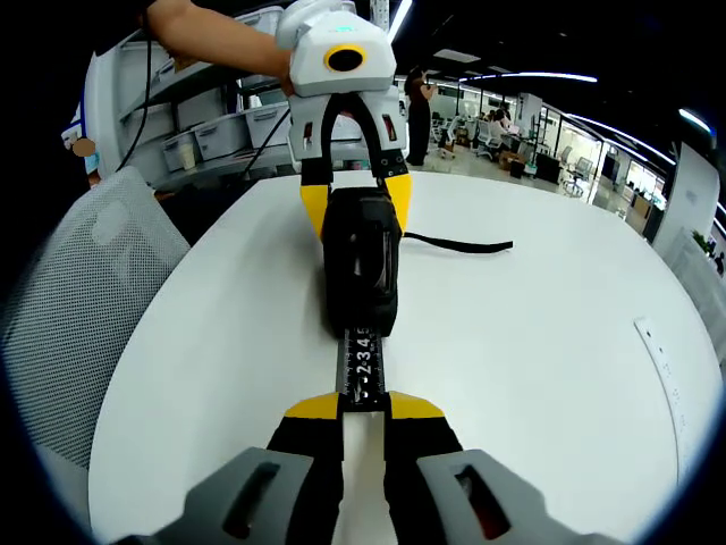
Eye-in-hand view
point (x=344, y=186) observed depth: 40.2 cm
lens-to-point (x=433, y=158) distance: 356.7 cm
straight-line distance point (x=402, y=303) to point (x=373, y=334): 4.8 cm
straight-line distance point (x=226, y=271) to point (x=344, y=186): 26.1 cm
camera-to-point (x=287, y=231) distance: 28.3 cm
